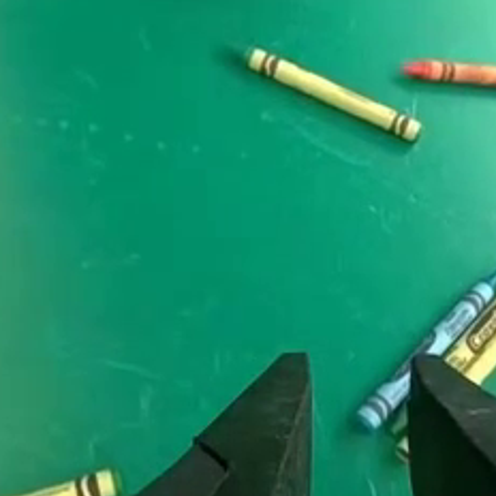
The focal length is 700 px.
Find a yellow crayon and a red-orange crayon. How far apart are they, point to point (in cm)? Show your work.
Yellow crayon: pixel (270, 65), depth ≈ 29.1 cm
Red-orange crayon: pixel (426, 69), depth ≈ 31.7 cm
Gap in the image plane ≈ 7.0 cm
Depth gap = 31.7 - 29.1 = 2.6 cm
Distance = √(gap in the image plane² + depth gap²) = √(7.0² + 2.6²) = 7.5 cm
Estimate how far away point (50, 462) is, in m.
0.21
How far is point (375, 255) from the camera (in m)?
0.27
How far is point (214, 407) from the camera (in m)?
0.23
